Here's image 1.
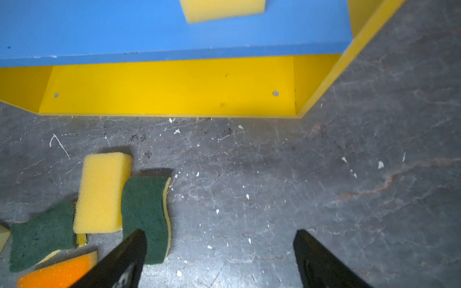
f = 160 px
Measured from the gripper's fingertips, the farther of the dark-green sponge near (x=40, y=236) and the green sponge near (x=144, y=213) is the dark-green sponge.
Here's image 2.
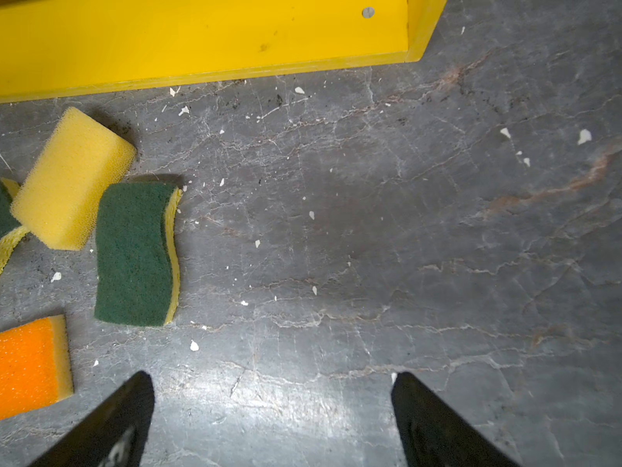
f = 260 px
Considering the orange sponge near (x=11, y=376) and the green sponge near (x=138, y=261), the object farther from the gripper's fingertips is the orange sponge.
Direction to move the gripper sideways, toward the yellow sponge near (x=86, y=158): left.
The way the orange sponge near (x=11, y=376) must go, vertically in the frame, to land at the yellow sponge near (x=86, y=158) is up.
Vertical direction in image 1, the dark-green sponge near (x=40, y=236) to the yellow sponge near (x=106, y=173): up.
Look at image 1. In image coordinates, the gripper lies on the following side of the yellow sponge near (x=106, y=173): right.
